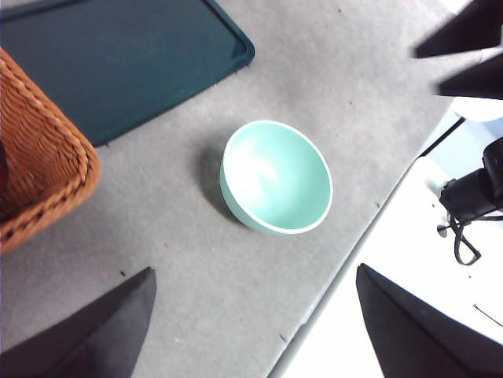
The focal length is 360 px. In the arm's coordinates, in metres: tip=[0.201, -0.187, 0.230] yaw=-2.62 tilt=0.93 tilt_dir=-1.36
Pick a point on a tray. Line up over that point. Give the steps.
Tray: at (119, 60)
Where the gripper would land: (163, 344)
Offset right in the picture ~ -0.084 m
Offset up in the picture ~ 0.272 m
Picture right, in the arm's axes = (cos(yaw), sin(yaw)) = (cos(-2.62), sin(-2.62)) = (-0.867, -0.498)
Picture up, in the arm's axes = (-sin(yaw), cos(yaw)) = (0.498, -0.867)
Move = offset right * picture right + offset up * picture up = -0.084 * (-0.867, -0.498) + 0.272 * (0.498, -0.867) = (0.208, -0.194) m
New position = tip + move = (0.201, -0.187) + (0.208, -0.194) = (0.409, -0.381) m
Distance to move = sqrt(0.208**2 + (-0.194)**2) = 0.284 m
Lined up already (within 0.02 m)? 0.284 >= 0.02, so no
